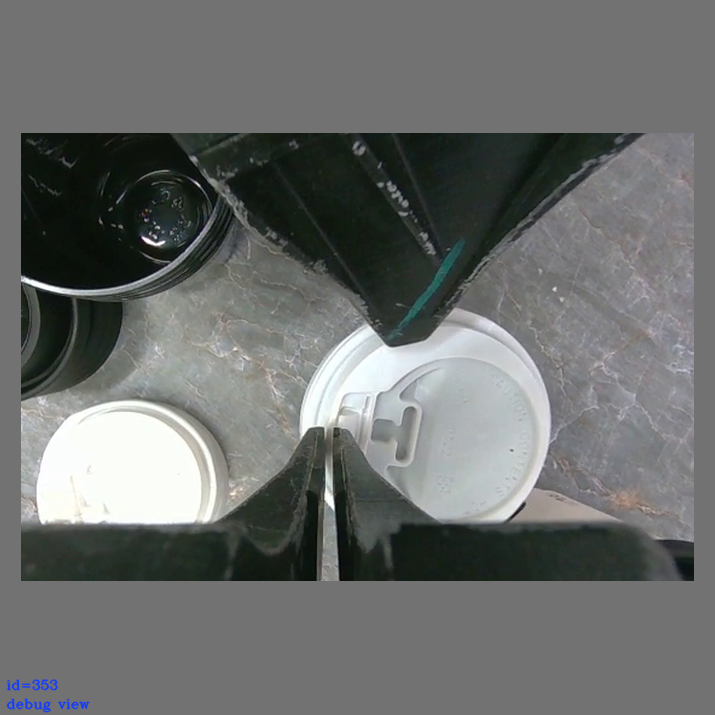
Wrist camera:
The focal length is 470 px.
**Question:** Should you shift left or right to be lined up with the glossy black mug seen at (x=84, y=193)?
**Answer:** left

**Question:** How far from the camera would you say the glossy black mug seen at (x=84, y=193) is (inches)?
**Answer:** 7.9 in

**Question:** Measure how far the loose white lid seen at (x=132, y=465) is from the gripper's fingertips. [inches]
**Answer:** 5.2 in

